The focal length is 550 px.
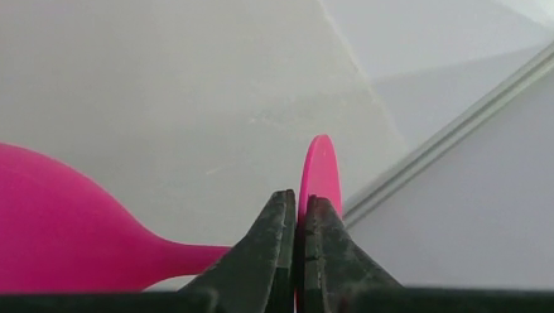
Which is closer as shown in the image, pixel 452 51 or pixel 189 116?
pixel 189 116

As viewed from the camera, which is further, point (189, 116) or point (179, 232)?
point (179, 232)

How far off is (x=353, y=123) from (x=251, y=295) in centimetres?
65.9

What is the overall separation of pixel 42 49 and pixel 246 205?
40.8cm

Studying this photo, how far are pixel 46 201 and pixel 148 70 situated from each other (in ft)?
0.932

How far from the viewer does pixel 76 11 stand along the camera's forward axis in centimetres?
36.1

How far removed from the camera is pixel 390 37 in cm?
60.6

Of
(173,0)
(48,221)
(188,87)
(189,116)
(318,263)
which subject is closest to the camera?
(318,263)

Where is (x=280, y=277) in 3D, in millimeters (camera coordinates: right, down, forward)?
(1, 19, 89)

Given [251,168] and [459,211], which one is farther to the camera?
[459,211]

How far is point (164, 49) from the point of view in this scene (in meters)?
0.432

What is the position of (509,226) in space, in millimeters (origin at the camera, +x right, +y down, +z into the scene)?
(389, 117, 894)

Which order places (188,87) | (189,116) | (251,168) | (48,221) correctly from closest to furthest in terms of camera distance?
1. (48,221)
2. (188,87)
3. (189,116)
4. (251,168)

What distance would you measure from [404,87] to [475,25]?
0.123 m

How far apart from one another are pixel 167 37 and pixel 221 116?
13.5cm

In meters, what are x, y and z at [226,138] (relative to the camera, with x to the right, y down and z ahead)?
(-0.052, -0.020, 0.579)

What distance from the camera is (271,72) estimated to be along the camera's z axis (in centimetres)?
53.3

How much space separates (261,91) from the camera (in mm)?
548

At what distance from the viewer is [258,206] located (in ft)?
2.499

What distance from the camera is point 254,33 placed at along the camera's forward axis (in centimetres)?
47.3

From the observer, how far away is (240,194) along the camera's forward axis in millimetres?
703

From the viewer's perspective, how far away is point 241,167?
2.120ft

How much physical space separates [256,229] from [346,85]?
0.536m
